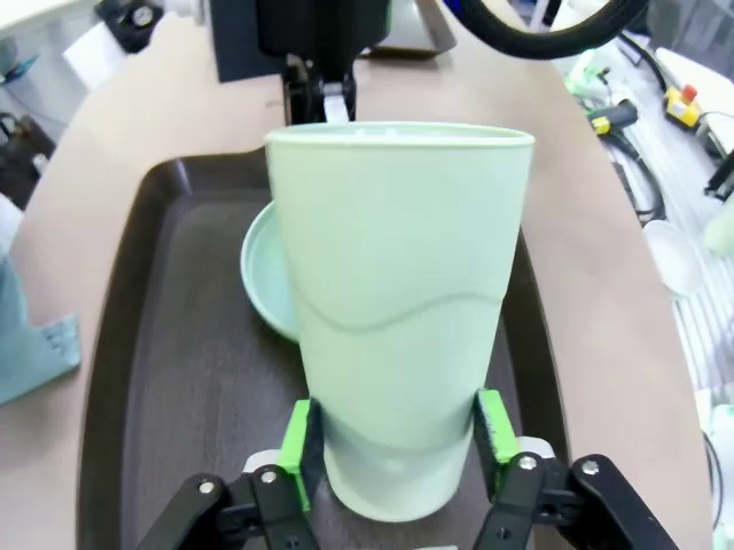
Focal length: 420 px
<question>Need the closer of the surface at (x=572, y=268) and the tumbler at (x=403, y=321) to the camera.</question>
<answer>The tumbler at (x=403, y=321).</answer>
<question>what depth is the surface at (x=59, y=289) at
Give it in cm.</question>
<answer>26.5 cm.</answer>
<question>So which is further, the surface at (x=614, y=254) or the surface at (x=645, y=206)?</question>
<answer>The surface at (x=645, y=206).</answer>
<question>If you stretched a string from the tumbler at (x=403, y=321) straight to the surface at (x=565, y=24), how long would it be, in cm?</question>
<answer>84.2 cm.</answer>
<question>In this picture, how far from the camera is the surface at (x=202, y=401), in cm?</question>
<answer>23.5 cm.</answer>
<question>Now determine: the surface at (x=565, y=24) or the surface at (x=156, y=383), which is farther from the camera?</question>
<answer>The surface at (x=565, y=24).</answer>
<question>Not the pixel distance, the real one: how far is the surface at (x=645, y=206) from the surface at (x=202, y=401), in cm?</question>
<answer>66.6 cm.</answer>
